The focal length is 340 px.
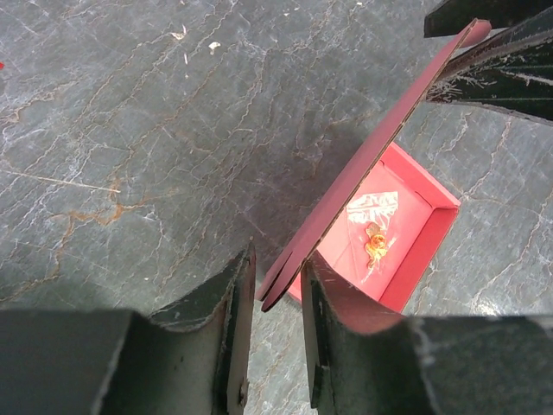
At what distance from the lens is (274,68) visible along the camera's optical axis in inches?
9.90

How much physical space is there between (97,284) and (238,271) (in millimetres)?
133

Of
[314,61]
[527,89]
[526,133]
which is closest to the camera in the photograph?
[527,89]

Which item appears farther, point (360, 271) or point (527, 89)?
point (360, 271)

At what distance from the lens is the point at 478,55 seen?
14.8 cm

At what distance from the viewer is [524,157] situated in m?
0.303

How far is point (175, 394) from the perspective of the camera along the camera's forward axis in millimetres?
54

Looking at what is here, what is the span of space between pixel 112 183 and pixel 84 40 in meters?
0.098

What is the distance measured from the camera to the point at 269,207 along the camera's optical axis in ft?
0.775

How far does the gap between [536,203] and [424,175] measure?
0.140 m

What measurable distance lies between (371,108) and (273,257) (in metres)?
0.141

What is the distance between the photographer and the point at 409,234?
25.9cm

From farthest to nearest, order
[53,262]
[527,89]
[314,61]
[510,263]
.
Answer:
[510,263], [314,61], [53,262], [527,89]

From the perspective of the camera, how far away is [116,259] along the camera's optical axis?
207 millimetres

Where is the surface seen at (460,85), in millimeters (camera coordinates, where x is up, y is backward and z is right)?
(59, -162, 86)

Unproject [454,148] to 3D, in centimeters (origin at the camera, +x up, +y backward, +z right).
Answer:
(5.1, -28.5, 14.6)

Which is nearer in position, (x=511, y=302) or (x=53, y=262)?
(x=53, y=262)

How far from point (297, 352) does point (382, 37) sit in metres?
0.256

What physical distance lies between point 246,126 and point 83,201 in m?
0.116

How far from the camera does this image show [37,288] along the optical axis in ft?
0.637

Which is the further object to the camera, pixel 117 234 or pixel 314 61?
pixel 314 61

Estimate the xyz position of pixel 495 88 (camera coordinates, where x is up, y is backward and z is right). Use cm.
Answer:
(5.7, -15.8, 10.1)

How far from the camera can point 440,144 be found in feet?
0.922
